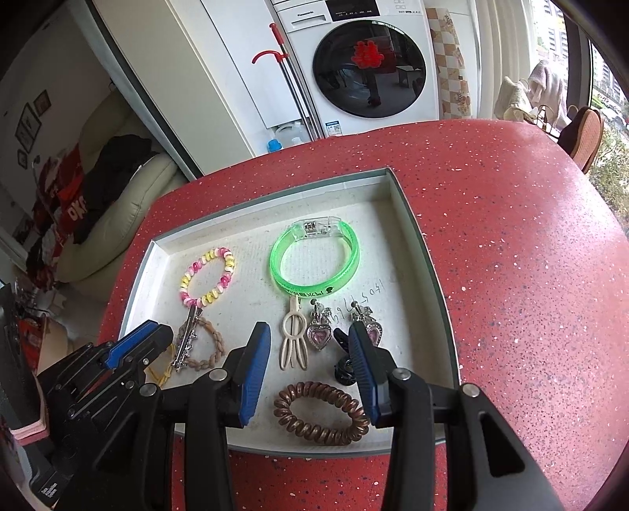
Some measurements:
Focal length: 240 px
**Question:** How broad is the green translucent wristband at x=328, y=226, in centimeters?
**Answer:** 7.6 centimeters

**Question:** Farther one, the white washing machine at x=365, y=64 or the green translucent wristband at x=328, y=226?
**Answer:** the white washing machine

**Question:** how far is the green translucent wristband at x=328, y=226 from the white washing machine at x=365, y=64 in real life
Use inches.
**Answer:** 39.4 inches

